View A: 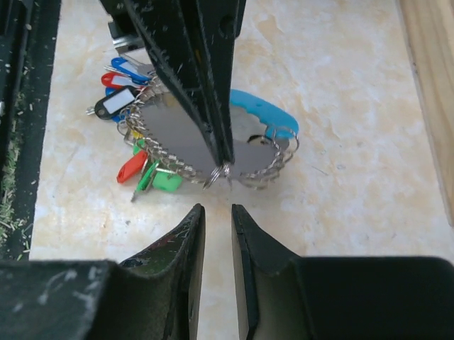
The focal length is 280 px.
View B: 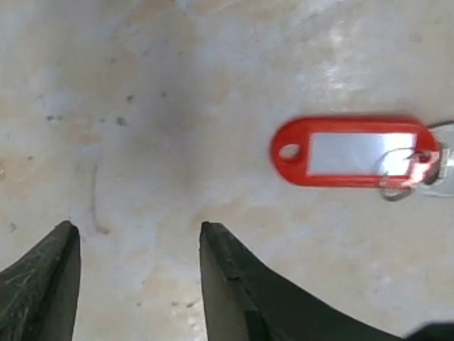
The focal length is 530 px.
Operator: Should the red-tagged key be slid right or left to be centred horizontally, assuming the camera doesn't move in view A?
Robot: right
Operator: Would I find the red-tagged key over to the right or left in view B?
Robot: right
